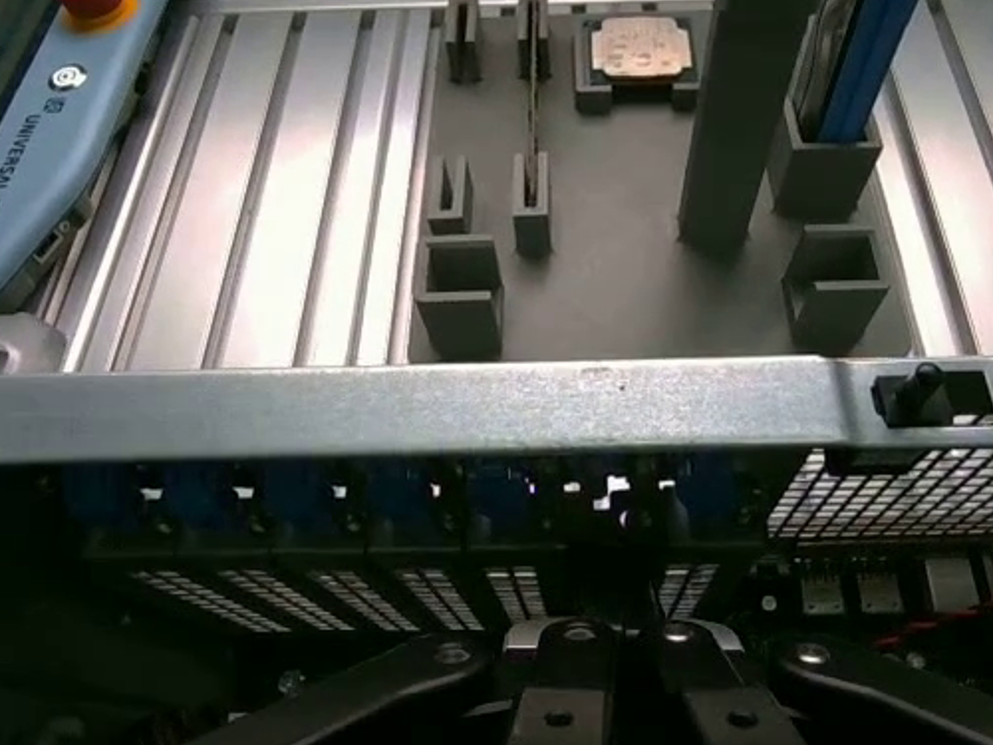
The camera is 288 mm above the table.
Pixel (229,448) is 169 mm above the table.
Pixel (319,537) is 128 mm above the table.
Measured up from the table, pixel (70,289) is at 0 mm.
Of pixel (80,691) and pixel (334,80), pixel (334,80) is lower.
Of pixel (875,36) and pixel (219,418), pixel (875,36) is lower.
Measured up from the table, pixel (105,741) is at 84 mm.
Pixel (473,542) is 127 mm above the table.
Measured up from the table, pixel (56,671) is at 111 mm.
